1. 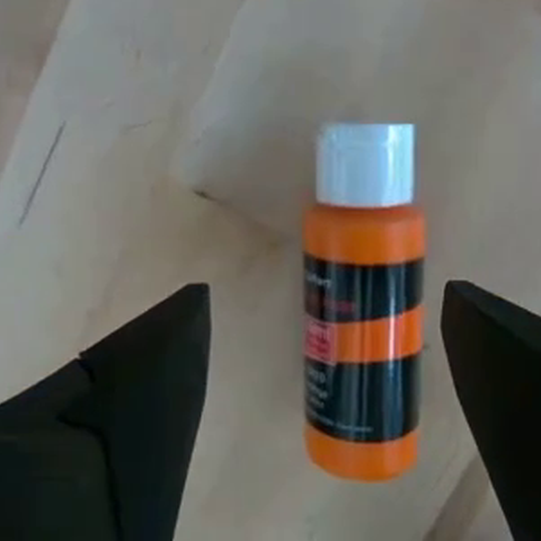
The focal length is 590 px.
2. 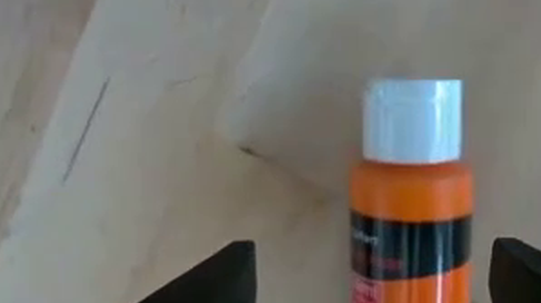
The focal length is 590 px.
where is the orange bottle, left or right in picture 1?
right
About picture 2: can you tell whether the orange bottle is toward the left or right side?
right
